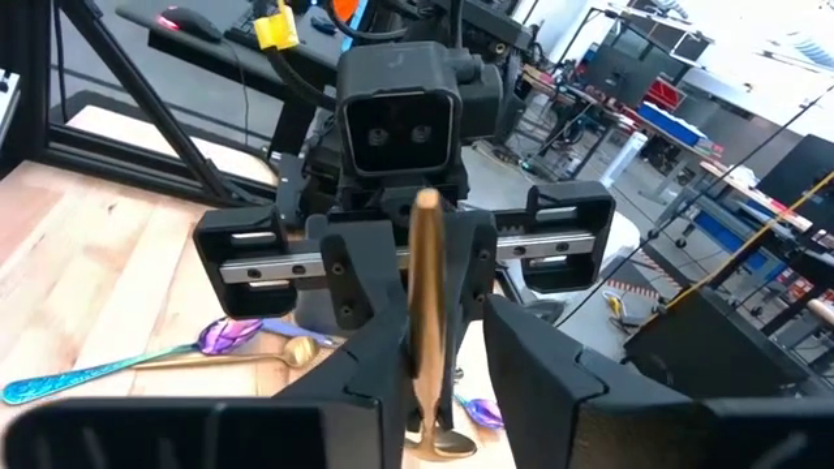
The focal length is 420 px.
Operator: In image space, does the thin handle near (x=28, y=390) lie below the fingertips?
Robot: yes
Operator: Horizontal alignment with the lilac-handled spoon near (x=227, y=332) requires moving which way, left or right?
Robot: left
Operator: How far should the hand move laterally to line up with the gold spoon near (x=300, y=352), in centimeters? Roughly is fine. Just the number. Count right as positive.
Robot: -14
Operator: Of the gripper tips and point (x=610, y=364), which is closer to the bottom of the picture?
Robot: point (x=610, y=364)
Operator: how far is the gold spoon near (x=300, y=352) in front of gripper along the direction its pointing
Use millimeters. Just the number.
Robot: 292
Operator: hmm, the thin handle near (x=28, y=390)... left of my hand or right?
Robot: left
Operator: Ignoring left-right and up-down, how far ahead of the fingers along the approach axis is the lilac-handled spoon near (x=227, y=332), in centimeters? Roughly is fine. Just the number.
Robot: 27
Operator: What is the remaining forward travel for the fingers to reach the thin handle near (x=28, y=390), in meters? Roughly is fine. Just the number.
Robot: 0.17
